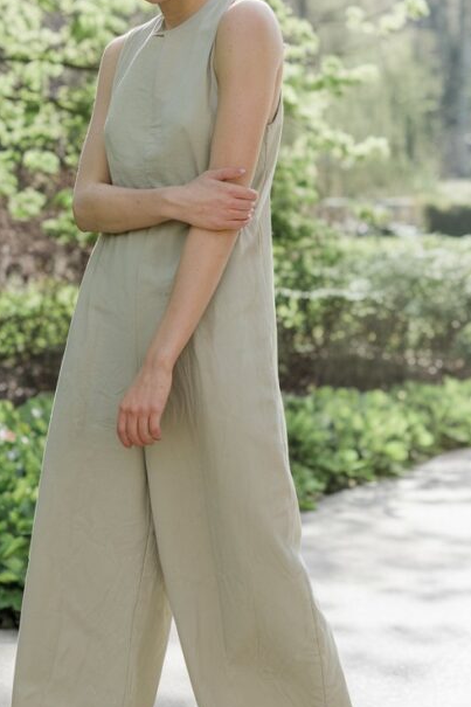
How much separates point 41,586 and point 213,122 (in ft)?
3.14

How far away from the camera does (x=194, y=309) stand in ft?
9.17

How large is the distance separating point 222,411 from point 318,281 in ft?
23.5

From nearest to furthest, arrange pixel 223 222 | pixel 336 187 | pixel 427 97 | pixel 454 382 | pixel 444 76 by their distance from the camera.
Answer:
pixel 223 222
pixel 454 382
pixel 336 187
pixel 427 97
pixel 444 76

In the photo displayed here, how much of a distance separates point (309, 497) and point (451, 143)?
51.1m

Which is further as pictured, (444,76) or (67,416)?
(444,76)

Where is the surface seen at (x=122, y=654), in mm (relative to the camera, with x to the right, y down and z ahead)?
(-221, 588, 2957)

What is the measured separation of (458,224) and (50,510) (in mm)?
30071

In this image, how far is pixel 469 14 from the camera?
53220 millimetres

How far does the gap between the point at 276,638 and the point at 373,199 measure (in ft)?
84.7

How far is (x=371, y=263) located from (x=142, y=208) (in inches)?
339

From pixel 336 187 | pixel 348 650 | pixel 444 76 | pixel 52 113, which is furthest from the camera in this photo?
pixel 444 76

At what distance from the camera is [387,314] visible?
1048 centimetres

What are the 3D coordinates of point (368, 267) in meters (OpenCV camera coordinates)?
(0.98, -0.64, 11.25)

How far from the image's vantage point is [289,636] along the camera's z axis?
2.92 metres

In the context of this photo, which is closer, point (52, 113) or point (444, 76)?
point (52, 113)

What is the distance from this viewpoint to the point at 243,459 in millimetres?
2856

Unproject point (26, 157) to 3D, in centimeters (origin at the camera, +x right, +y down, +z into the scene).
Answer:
(-111, -104, 799)

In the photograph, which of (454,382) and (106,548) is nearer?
(106,548)

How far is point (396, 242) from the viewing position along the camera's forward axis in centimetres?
1291

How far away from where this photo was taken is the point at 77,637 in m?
2.96

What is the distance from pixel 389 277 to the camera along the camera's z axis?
11048 mm

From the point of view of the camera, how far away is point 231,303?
9.46 ft
